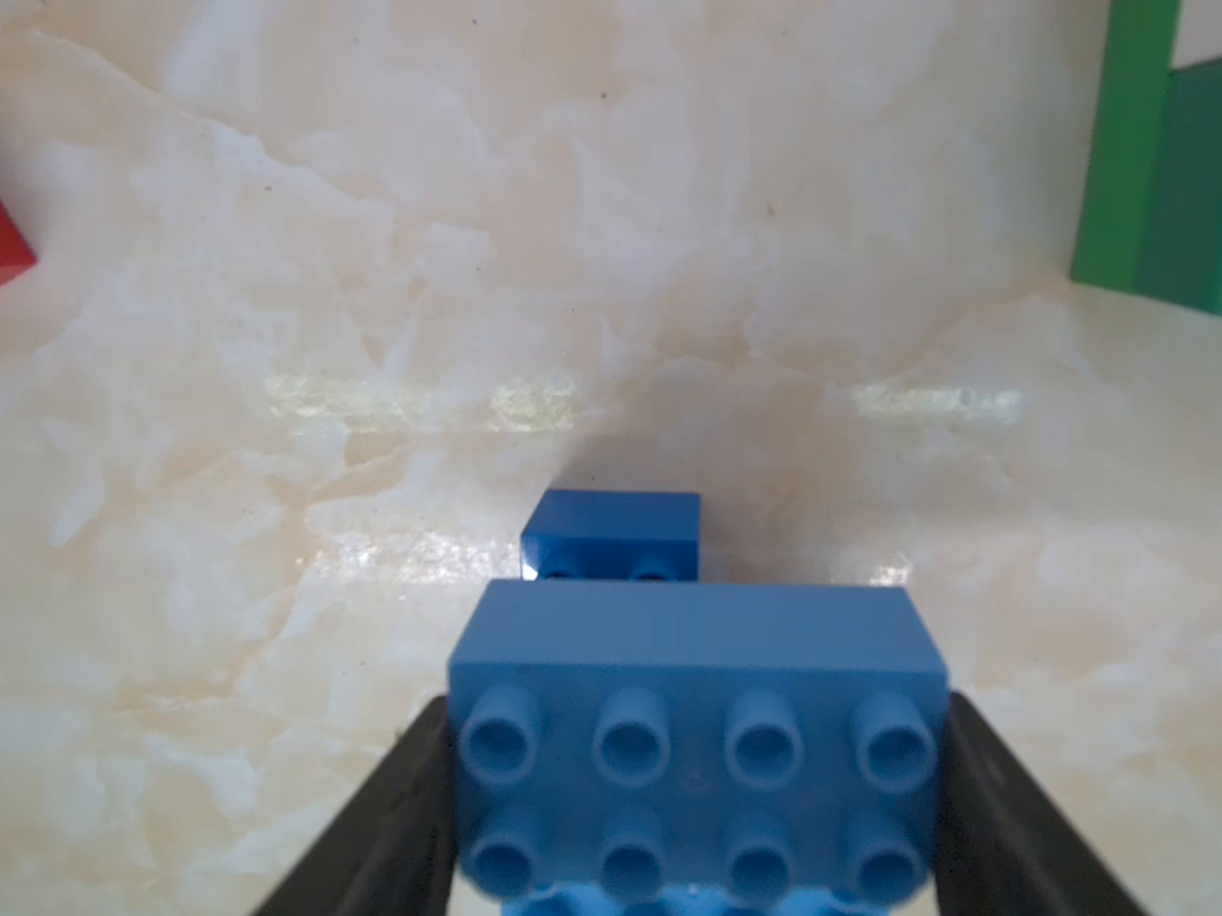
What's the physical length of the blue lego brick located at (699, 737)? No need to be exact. Estimated 2 in.
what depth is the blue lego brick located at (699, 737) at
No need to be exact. I'd say 3 in.
